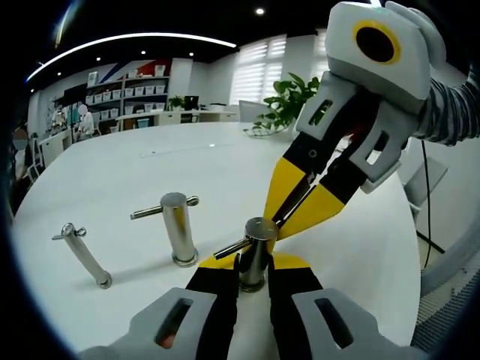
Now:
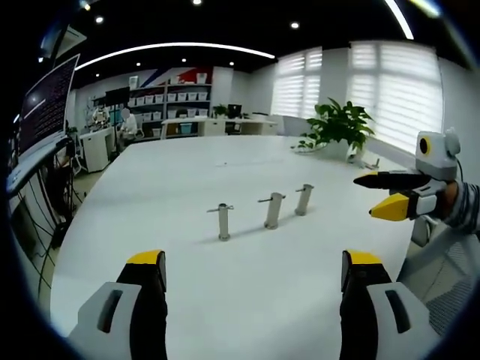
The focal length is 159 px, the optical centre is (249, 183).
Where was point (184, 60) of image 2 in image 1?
[143, 52]
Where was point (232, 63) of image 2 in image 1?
[191, 53]
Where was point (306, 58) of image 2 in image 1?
[269, 46]
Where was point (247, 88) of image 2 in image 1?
[207, 79]
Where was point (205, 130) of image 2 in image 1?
[159, 123]
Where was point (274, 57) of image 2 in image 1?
[236, 46]
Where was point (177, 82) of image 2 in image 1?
[135, 75]
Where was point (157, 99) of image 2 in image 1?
[114, 95]
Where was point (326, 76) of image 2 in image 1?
[289, 63]
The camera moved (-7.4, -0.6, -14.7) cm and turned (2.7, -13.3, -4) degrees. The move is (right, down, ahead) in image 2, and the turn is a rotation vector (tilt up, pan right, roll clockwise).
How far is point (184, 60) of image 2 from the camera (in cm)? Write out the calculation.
In image 1: (143, 52)
Lens distortion: too large to triangulate
Estimated depth ~ 381.6 cm
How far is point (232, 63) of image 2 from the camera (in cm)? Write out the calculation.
In image 1: (191, 53)
Lens distortion: too large to triangulate
Estimated depth ~ 444.6 cm
